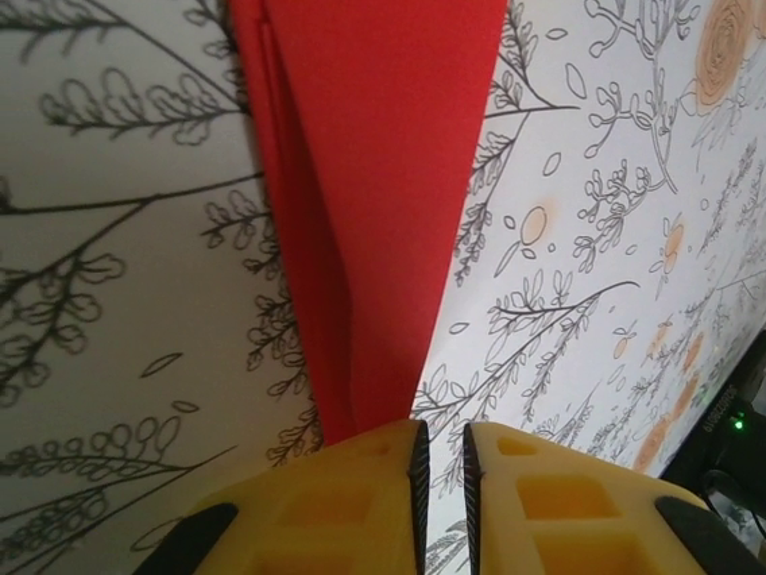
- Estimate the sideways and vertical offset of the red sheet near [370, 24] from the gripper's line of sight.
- 1.0 centimeters left and 6.9 centimeters up
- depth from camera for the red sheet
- approximately 6.6 centimeters
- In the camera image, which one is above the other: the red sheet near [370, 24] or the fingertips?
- the red sheet near [370, 24]
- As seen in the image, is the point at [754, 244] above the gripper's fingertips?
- yes
